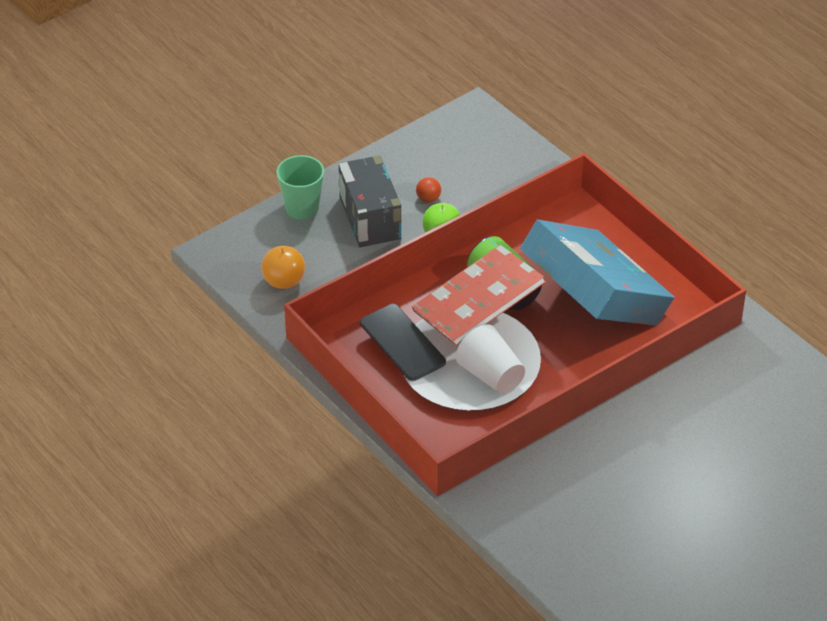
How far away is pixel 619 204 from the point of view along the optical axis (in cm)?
362.5

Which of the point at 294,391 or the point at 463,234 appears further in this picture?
the point at 294,391

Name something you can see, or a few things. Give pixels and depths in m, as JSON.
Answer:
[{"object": "cup", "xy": [301, 185], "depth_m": 3.673}, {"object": "box", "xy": [596, 273], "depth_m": 3.361}]

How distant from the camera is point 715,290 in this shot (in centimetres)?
349.6

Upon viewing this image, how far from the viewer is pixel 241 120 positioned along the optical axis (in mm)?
4854

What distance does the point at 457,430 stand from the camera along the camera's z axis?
10.905 ft

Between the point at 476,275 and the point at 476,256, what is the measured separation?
6.2cm

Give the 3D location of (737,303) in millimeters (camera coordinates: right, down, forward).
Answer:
(507, -11, 3439)

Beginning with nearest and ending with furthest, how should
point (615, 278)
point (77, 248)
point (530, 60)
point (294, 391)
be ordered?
1. point (615, 278)
2. point (294, 391)
3. point (77, 248)
4. point (530, 60)

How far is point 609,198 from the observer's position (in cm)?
364.4

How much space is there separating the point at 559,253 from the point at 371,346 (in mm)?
328

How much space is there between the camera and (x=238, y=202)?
4668 millimetres

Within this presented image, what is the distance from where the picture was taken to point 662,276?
3.555 m

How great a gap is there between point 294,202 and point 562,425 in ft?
2.033

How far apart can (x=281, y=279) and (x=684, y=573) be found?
81.8cm

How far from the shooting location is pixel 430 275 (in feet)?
11.669

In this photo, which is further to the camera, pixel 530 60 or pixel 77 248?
pixel 530 60

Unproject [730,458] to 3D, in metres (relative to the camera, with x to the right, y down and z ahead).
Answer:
(0.475, 0.221, 3.289)
